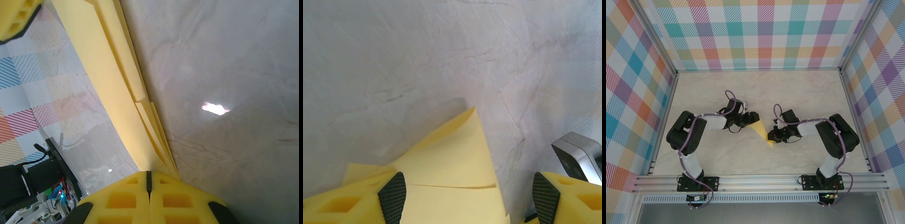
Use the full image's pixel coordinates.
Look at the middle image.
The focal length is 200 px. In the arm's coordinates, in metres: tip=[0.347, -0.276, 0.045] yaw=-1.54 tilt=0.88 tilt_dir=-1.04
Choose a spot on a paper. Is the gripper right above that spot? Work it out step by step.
Paper: pixel (454, 167)
Spot straight below the gripper: (433, 168)
Gap right in the image ≈ 0.015 m
Gap up in the image ≈ -0.003 m
Image right, in the arm's axes = (cos(yaw), sin(yaw)) = (cos(-1.54), sin(-1.54)) = (0.031, -1.000)
Image up, in the arm's axes = (-sin(yaw), cos(yaw)) = (1.000, 0.031)
Move = gap right × image right + gap up × image up = 0.015 × (0.031, -1.000) + (-0.003) × (1.000, 0.031) = (-0.003, -0.015) m
Goal = tip + move = (0.347, -0.276) + (-0.003, -0.015) = (0.344, -0.291) m
Length of the move = √((-0.003)² + (-0.015)²) = 0.015 m
Lined up (within 0.02 m)? 0.015 < 0.02, so yes
